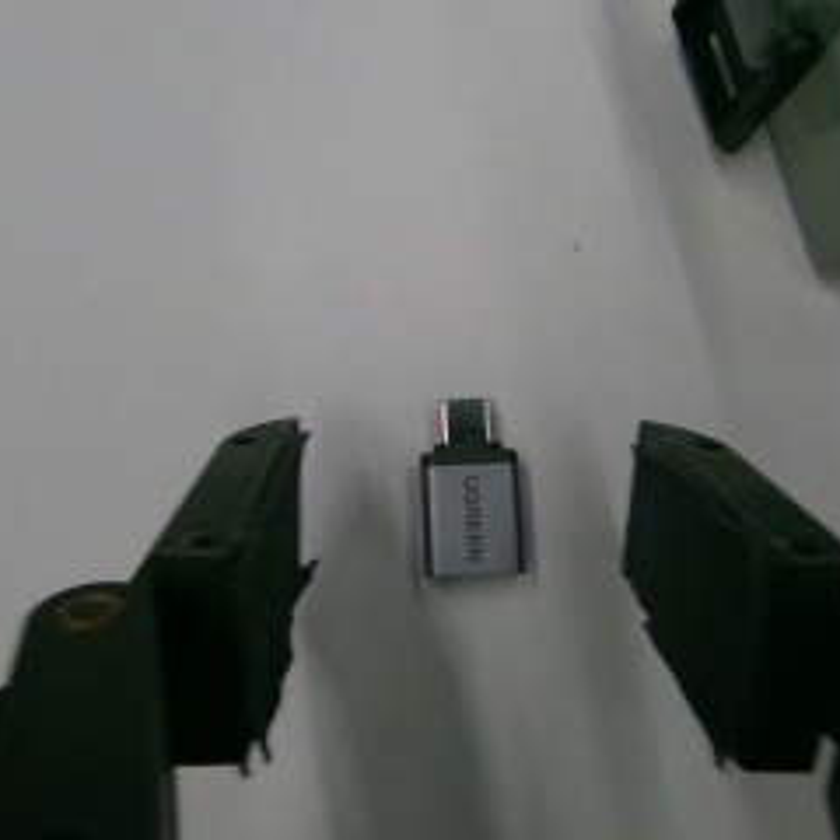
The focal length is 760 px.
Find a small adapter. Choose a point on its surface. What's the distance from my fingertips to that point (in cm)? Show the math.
Where the fingertips would meet: at (451, 464), depth ~ 11.2 cm
Small adapter: at (470, 470), depth ~ 11.1 cm
Ahead = object depth - fingertip depth = 11.1 - 11.2 = -0.1 cm
Right of the fingertips ~ 0.3 cm
Down from the fingertips ~ 0.1 cm
Straight-line distance = sqrt(ahead**2 + right**2 + down**2) = sqrt((-0.1)**2 + 0.3**2 + 0.1**2) = 0.3 cm
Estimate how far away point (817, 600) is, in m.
0.065
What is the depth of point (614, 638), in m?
0.112
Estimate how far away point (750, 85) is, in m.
0.108
